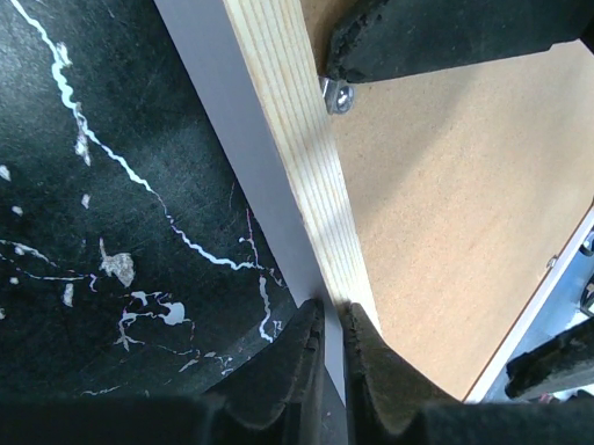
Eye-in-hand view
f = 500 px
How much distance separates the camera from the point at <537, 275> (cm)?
39.3
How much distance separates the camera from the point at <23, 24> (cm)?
7.7
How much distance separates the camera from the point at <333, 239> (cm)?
12.4
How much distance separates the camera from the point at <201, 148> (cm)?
10.9
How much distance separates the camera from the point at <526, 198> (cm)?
27.6
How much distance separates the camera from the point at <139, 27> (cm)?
9.0
